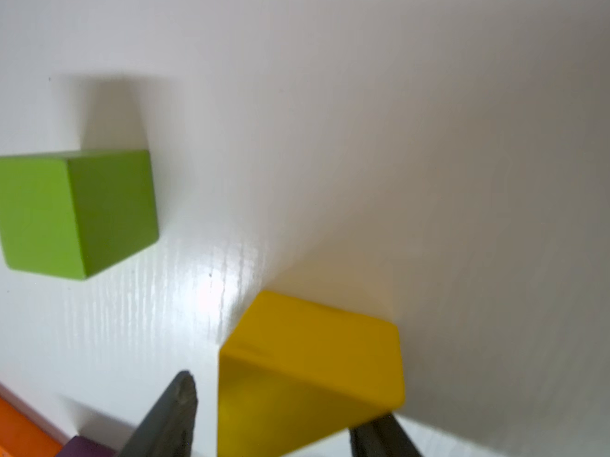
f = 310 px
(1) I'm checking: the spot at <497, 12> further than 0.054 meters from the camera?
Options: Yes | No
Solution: Yes
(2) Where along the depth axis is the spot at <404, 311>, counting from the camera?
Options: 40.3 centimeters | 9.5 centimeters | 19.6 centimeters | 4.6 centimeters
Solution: 9.5 centimeters
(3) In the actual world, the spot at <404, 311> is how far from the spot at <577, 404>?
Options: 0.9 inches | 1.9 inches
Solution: 1.9 inches
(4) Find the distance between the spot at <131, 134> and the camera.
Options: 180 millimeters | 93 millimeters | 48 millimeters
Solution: 93 millimeters
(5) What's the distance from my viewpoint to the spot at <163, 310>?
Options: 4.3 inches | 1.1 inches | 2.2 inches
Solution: 4.3 inches
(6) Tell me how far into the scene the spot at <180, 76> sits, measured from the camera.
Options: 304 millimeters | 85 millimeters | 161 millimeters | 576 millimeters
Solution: 85 millimeters
